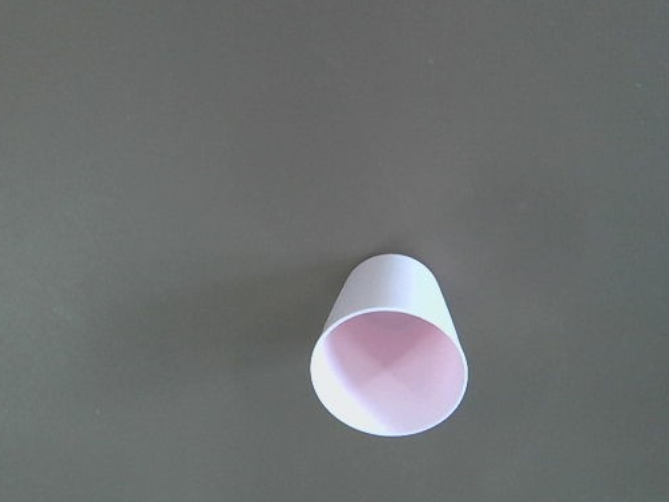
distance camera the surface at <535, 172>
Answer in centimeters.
About 34.0cm.
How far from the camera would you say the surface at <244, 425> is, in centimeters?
I'd say 42.4cm.
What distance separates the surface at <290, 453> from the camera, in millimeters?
The camera is 430mm from the surface at <290, 453>.
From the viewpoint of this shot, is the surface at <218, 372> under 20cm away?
No.
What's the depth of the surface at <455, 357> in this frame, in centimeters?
31.3cm.
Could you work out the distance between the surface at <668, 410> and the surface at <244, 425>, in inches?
Approximately 10.8in.
